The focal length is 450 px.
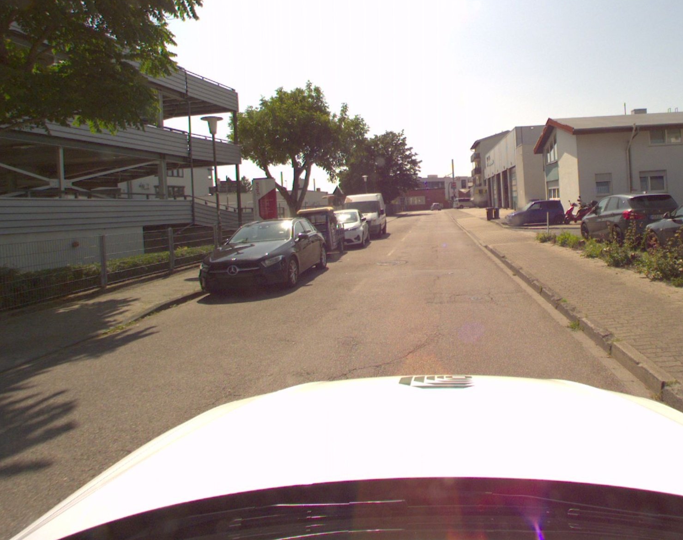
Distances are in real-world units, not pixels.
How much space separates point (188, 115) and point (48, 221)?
8254 millimetres

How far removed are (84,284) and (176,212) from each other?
38.5 ft

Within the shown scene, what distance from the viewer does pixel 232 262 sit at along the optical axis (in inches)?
361

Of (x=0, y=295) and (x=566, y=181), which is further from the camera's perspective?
(x=566, y=181)

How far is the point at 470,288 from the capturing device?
7956 mm

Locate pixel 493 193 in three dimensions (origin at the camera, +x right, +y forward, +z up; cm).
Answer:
(2337, 6470, 1140)

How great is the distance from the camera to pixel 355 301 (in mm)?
7605

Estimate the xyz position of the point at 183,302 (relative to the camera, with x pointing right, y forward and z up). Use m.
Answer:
(-2.81, 9.28, -0.53)

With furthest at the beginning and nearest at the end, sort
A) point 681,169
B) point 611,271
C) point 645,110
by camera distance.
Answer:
1. point 645,110
2. point 681,169
3. point 611,271

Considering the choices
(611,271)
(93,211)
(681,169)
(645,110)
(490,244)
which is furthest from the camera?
(645,110)

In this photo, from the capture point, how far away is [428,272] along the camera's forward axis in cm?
1018

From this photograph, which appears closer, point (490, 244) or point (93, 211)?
point (490, 244)

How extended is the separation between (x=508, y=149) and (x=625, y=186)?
1024 inches

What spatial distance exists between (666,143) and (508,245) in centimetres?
1725

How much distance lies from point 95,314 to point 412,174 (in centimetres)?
6440

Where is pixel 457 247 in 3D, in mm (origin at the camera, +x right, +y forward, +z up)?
(4354, 16129, 799)

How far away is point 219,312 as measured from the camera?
305 inches

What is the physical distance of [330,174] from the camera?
103ft

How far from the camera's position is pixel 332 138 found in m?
28.1

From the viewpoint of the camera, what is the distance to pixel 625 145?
2331cm

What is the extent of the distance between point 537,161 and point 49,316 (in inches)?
1581

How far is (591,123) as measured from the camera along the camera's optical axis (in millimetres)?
24440

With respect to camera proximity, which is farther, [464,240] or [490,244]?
[464,240]
